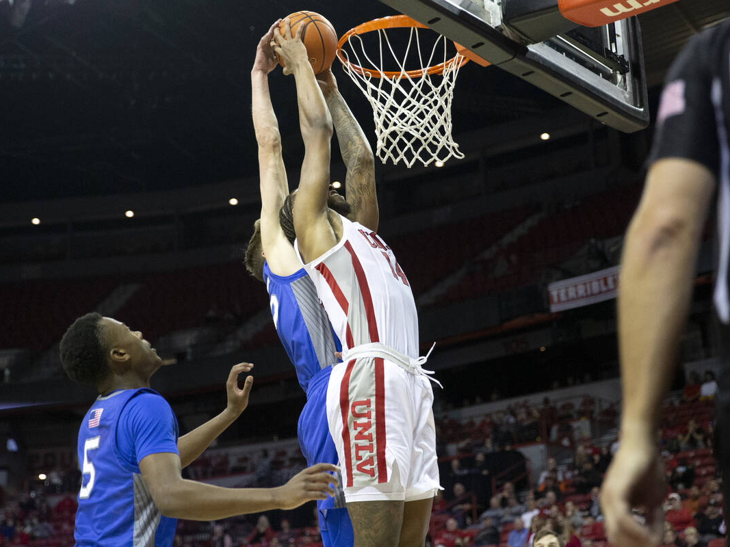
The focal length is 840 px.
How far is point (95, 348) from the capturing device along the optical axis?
3059 millimetres

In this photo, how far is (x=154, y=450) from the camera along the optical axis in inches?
107

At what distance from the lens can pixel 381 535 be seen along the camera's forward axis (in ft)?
9.16

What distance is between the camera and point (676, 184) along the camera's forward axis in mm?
1272

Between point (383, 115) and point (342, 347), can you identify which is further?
point (383, 115)

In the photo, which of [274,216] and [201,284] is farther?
[201,284]

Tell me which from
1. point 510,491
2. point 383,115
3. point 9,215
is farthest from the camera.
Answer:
point 9,215

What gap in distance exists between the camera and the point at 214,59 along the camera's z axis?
1627 cm

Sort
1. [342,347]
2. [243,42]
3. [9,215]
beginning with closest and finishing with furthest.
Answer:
[342,347]
[243,42]
[9,215]

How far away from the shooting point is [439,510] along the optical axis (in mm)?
12767

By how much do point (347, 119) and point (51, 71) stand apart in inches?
548

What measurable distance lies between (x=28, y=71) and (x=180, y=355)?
22.9 ft

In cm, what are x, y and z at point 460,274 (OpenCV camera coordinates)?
(207, 2, 1839)

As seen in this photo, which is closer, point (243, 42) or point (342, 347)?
point (342, 347)

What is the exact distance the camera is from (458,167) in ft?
67.6

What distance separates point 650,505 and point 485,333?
637 inches

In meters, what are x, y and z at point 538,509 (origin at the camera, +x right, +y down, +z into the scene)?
(2.23, 3.04, 10.91)

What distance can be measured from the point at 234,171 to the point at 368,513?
1965cm

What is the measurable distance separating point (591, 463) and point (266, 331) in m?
9.28

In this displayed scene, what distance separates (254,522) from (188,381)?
5127 millimetres

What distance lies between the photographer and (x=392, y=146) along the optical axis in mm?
5102

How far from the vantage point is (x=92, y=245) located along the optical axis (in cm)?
2278

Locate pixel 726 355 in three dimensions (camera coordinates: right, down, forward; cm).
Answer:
(53, 12, 124)
